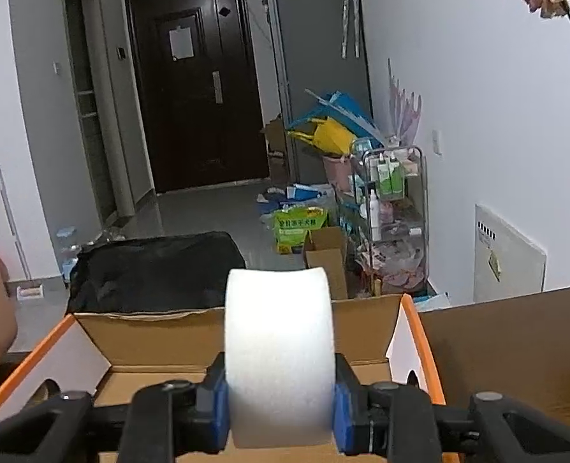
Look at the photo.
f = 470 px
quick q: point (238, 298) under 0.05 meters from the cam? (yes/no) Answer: no
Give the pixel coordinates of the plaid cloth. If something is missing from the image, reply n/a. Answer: n/a
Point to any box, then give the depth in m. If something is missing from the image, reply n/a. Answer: (166, 335), 0.44 meters
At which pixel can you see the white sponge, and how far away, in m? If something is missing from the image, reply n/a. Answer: (280, 354), 0.12 meters
